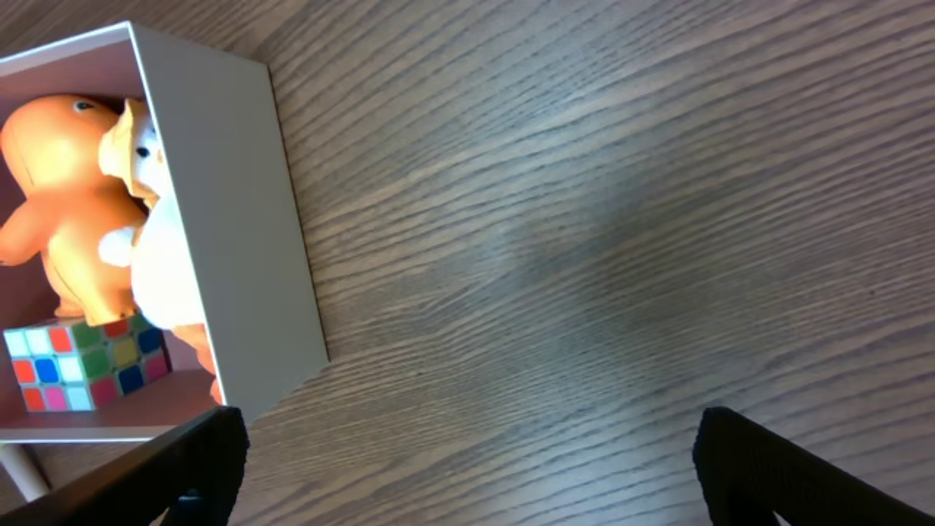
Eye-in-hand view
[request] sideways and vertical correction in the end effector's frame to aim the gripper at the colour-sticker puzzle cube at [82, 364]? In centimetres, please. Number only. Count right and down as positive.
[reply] [-23.2, 10.4]
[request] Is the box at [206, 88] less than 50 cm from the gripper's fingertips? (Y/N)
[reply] Y
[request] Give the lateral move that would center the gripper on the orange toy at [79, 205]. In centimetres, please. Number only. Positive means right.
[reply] -22.2
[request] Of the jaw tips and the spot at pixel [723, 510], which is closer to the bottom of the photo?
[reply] the spot at pixel [723, 510]
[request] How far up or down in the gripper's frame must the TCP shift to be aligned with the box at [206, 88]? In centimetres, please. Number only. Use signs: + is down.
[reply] -5.3
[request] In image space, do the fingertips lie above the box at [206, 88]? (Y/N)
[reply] N
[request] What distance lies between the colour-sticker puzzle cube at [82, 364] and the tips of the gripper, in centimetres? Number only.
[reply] 30.0
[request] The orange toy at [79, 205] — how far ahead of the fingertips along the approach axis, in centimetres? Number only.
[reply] 18.5
